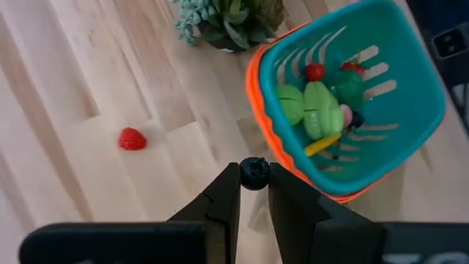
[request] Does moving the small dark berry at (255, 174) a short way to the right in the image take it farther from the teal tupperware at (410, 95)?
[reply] No.
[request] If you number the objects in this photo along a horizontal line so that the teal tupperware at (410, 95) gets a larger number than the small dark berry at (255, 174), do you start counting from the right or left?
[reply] Left.
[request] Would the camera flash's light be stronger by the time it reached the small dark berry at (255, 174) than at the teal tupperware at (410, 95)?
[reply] Yes.
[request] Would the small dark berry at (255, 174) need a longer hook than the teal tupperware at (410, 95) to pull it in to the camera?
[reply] No.
